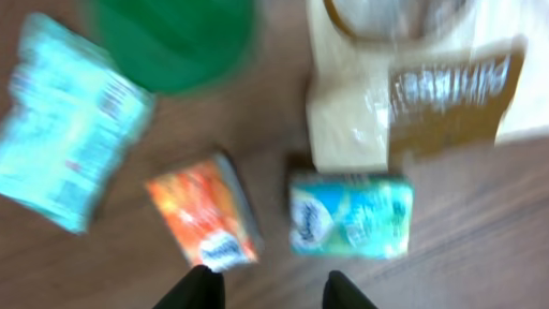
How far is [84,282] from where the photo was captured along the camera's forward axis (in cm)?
28.7

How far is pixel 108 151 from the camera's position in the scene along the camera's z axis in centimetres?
22.2

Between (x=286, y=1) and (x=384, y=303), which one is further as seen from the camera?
(x=384, y=303)

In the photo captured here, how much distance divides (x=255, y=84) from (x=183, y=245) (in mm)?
118

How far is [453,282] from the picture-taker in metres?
0.256

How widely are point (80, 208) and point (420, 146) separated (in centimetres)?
22.0

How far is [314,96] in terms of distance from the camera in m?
0.203

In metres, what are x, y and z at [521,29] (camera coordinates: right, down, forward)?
(0.121, -0.061, 0.170)

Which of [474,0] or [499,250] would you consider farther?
[499,250]

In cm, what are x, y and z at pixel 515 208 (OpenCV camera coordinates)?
(16.2, 3.7, 23.3)

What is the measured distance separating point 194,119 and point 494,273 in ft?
0.790

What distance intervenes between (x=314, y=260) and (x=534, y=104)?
17.2 centimetres

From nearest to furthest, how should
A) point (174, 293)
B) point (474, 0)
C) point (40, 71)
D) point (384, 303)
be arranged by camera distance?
1. point (174, 293)
2. point (474, 0)
3. point (40, 71)
4. point (384, 303)

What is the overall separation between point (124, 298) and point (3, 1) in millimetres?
233

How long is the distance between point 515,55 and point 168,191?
0.678 feet

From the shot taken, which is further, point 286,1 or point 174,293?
point 286,1

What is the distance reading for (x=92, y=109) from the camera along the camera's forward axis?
212mm

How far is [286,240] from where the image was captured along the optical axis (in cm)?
25.7

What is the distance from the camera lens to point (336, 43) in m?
0.200

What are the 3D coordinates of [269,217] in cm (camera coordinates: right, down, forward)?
(-0.4, 4.5, 25.1)

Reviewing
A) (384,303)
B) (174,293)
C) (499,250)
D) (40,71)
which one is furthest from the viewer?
(384,303)

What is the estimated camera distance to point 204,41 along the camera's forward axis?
0.132 meters

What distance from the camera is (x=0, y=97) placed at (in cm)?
23.8
